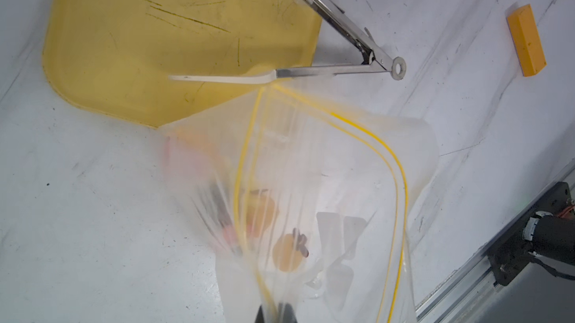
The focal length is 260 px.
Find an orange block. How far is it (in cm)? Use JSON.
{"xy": [526, 39], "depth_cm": 36.9}
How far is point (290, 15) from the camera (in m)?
0.27
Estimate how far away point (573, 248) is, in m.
0.36
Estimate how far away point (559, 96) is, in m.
0.43
